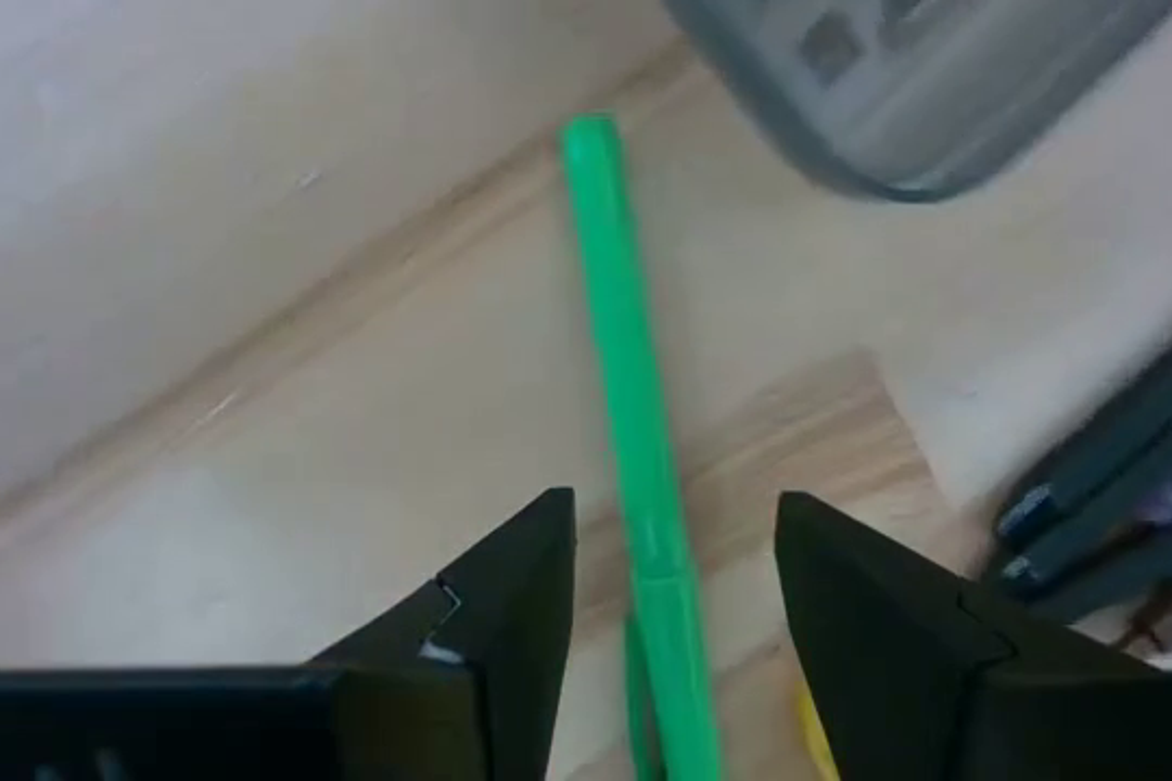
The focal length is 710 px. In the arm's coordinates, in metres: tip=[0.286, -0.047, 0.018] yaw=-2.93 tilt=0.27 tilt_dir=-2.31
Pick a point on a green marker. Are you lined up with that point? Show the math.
Green marker: at (630, 413)
Where the gripper would land: (655, 493)
Gap right in the image ~ -0.004 m
Gap up in the image ~ 0.014 m
Image right, in the arm's axes = (cos(yaw), sin(yaw)) = (cos(-2.93), sin(-2.93)) = (-0.978, -0.210)
Image up, in the arm's axes = (-sin(yaw), cos(yaw)) = (0.210, -0.978)
Move = gap right * image right + gap up * image up = -0.004 * (-0.978, -0.210) + 0.014 * (0.210, -0.978) = (0.007, -0.013) m
New position = tip + move = (0.286, -0.047) + (0.007, -0.013) = (0.293, -0.060) m
Distance to move = sqrt(0.007**2 + (-0.013)**2) = 0.015 m
Lined up (within 0.02 m)? 0.015 < 0.02, so yes
